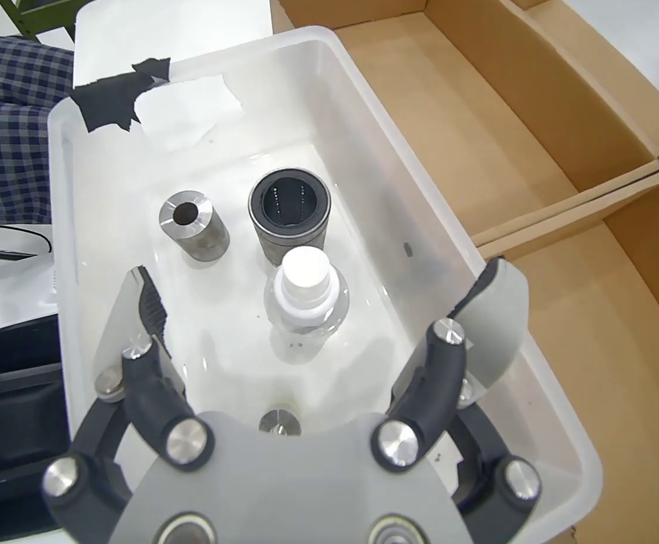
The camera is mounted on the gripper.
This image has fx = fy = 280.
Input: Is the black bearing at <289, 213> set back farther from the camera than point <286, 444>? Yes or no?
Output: yes
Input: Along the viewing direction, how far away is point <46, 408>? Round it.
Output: Its depth is about 44 centimeters.
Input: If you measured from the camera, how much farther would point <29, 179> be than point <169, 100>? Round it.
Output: by 19 centimeters
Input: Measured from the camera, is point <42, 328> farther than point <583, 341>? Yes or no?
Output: yes
